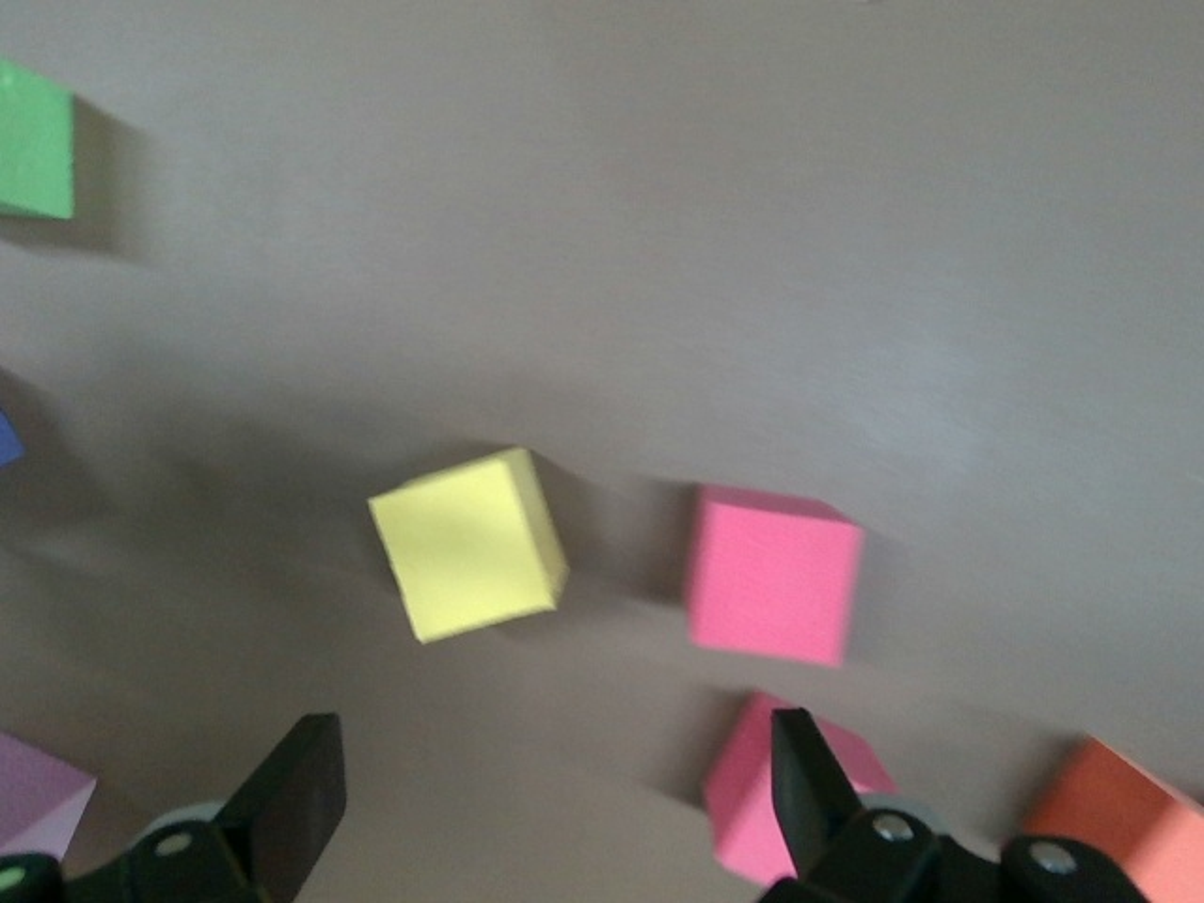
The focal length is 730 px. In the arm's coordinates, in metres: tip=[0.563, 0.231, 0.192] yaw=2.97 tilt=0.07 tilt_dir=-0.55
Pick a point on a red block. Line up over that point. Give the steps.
Red block: at (751, 815)
Where the gripper would land: (606, 540)
Offset right in the image ≈ 0.063 m
Offset up in the image ≈ -0.106 m
Image right, in the arm's axes = (cos(yaw), sin(yaw)) = (cos(2.97), sin(2.97)) = (-0.985, 0.171)
Image up, in the arm's axes = (-sin(yaw), cos(yaw)) = (-0.171, -0.985)
Move = offset right · image right + offset up · image up = 0.063 · (-0.985, 0.171) + (-0.106) · (-0.171, -0.985) = (-0.044, 0.115) m
Target = tip + move = (0.563, 0.231) + (-0.044, 0.115) = (0.519, 0.346) m
Distance to move = √((-0.044)² + 0.115²) = 0.123 m
Lined up before moving (within 0.02 m)? 0.123 ≥ 0.02, so no
